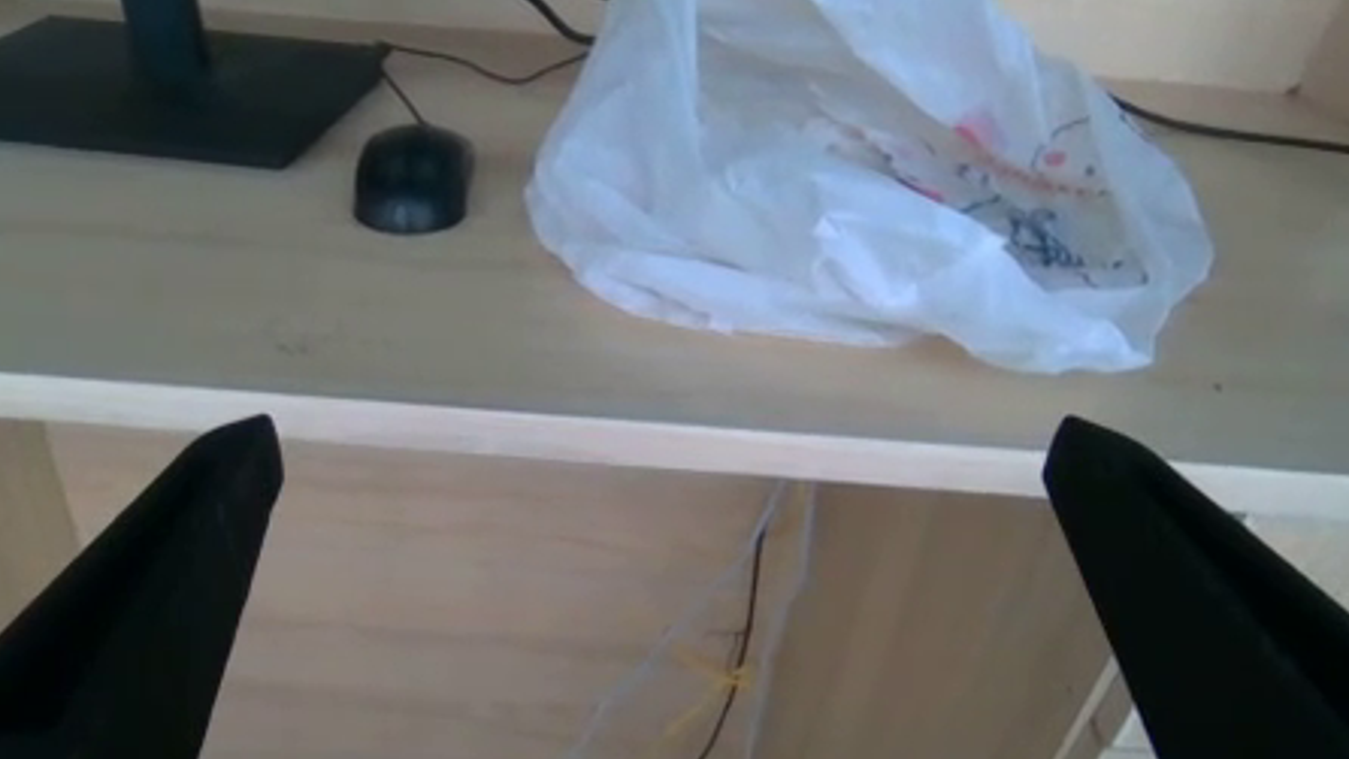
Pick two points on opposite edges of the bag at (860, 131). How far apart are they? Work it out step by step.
Actual size ≈ 29.0 cm
Opposite edges: (573, 95), (1176, 172)
Size in the image = sqrt((1176 - 573)^2 + (172 - 95)^2) = 608 px
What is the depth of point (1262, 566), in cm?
9.9
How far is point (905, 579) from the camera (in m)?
0.684
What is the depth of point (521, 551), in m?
1.018
